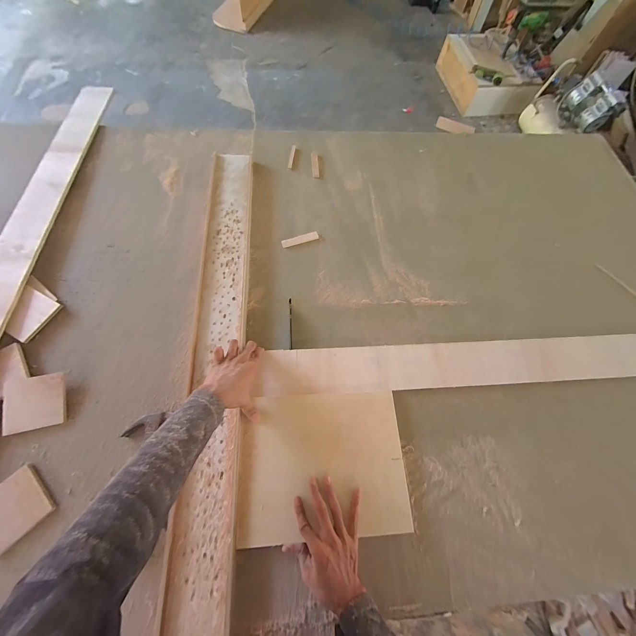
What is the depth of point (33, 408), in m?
0.531
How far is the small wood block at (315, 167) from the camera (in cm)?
84.8
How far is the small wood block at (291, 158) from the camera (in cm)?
85.1
